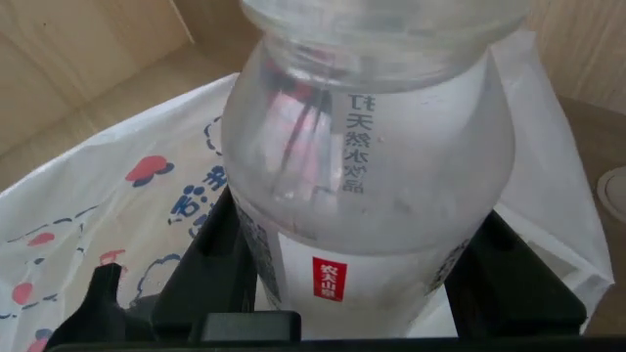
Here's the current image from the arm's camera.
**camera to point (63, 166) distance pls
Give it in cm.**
about 15.0 centimeters

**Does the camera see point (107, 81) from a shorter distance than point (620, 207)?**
no

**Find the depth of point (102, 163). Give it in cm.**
about 16.2 centimeters

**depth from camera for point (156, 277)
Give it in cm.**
about 24.2 centimeters

